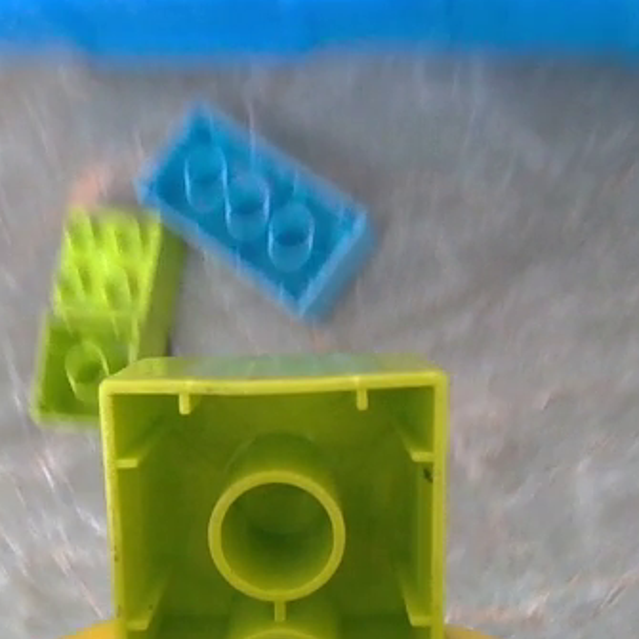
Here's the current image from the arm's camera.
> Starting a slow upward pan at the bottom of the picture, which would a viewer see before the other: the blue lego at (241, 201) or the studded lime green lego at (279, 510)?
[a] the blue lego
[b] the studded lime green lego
b
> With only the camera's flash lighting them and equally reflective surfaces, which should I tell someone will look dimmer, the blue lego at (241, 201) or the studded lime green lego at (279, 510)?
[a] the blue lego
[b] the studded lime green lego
a
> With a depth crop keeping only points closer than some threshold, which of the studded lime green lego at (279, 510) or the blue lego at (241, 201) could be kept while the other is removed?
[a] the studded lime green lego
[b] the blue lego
a
